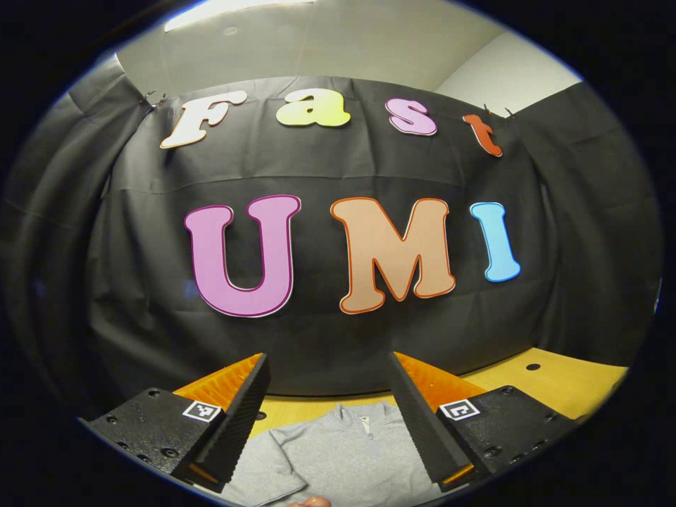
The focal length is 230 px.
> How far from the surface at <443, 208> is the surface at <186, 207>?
~734 millimetres
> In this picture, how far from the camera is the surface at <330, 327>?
~537 millimetres
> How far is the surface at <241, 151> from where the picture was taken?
~567 millimetres
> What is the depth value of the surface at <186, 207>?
~521 millimetres
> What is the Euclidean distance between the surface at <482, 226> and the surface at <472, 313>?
~292 millimetres
